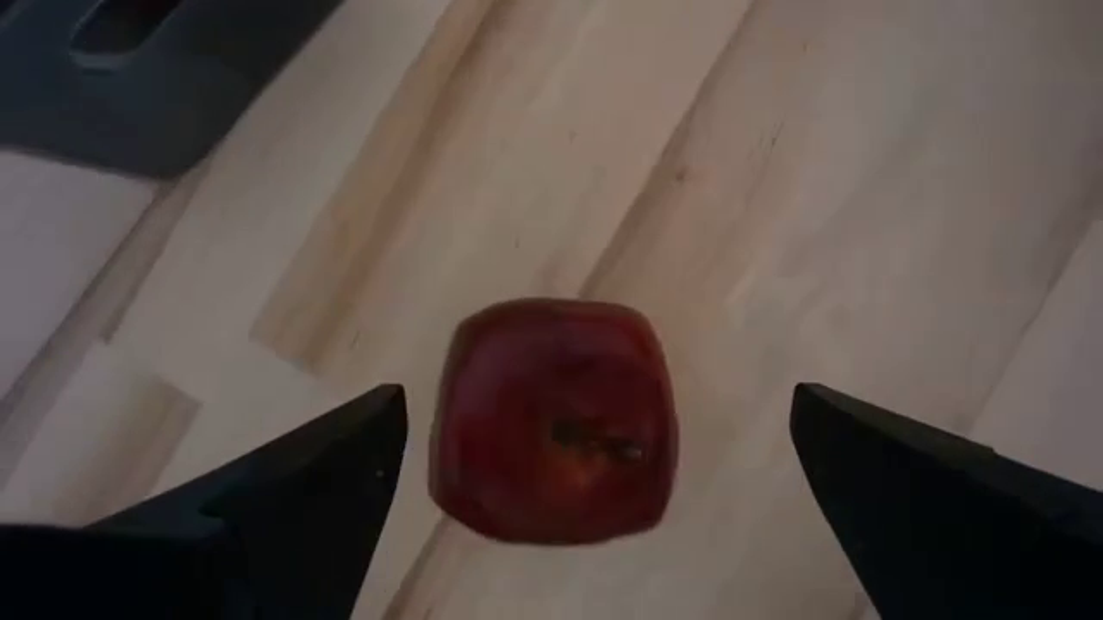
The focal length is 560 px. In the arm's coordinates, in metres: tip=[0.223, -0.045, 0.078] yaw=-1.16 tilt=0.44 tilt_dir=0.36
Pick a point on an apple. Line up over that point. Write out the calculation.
Apple: at (555, 422)
Where the gripper would land: (602, 409)
Gap right in the picture ≈ -0.010 m
Gap up in the picture ≈ -0.002 m
Picture right, in the arm's axes = (cos(yaw), sin(yaw)) = (cos(-1.16), sin(-1.16)) = (0.399, -0.917)
Picture up, in the arm's axes = (-sin(yaw), cos(yaw)) = (0.917, 0.399)
Move = gap right · picture right + gap up · picture up = -0.010 · (0.399, -0.917) + (-0.002) · (0.917, 0.399) = (-0.006, 0.008) m
Target = tip + move = (0.223, -0.045) + (-0.006, 0.008) = (0.217, -0.037) m
Length of the move = √((-0.006)² + 0.008²) = 0.010 m
Lined up before the move (within 0.02 m)? 0.010 < 0.02, so yes
